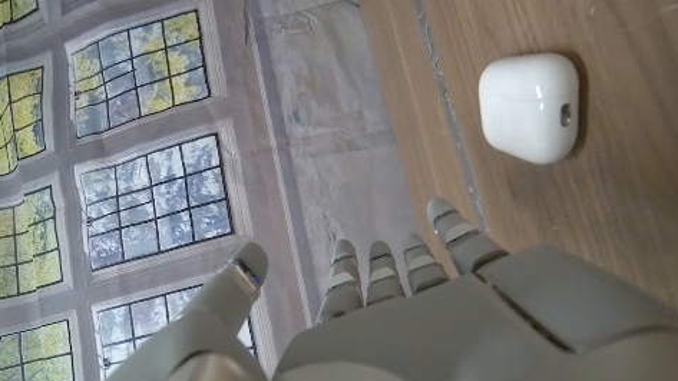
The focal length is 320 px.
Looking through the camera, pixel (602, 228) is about fourteen centimetres away.
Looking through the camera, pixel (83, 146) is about fifty-nine centimetres away.
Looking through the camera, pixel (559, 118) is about fourteen centimetres away.
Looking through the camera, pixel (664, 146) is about eleven centimetres away.
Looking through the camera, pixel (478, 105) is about twenty-three centimetres away.
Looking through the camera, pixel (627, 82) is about twelve centimetres away.
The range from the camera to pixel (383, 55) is fifty centimetres.
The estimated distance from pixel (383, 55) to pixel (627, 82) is forty-one centimetres.
